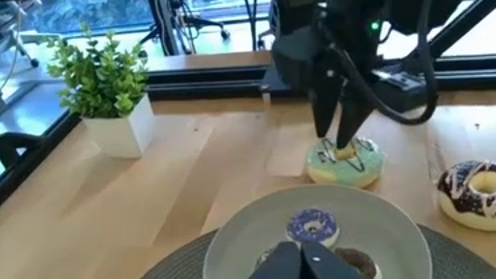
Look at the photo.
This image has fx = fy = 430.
Input: How far forward, along the gripper's axis, is the purple donut at (314, 227) from the tips of the jaws, in cm? Format: JSON
Output: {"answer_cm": 28.3}
Input: Test item: indicate whether the purple donut at (314, 227) is located left or right of the gripper. Format: JSON
Output: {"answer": "right"}
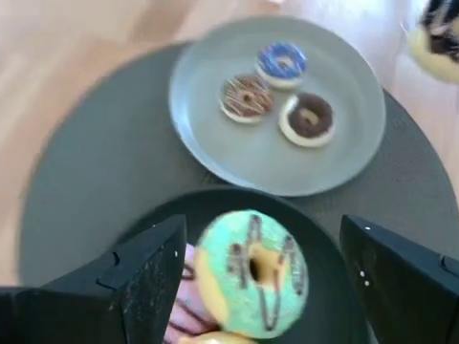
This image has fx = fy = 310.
Input: How far forward, along the gripper's axis, is the green-iced donut at (252, 272) from the tips of the jaws, in cm? Format: JSON
Output: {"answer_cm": 6.6}
Input: Test item: indicate whether the grey plate at (205, 143) is located left or right of the gripper. Format: JSON
Output: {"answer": "left"}
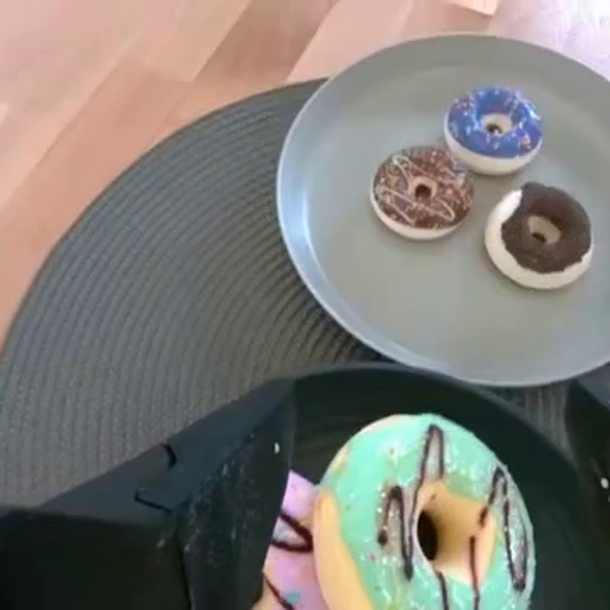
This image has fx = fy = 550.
Input: How far forward, along the gripper's axis, is the pink-iced donut at (295, 515) from the tips of the jaws, in cm? Format: JSON
Output: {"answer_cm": 5.7}
Input: Test item: indicate whether the pink-iced donut at (295, 515) is located left or right of the gripper. Format: JSON
Output: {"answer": "left"}
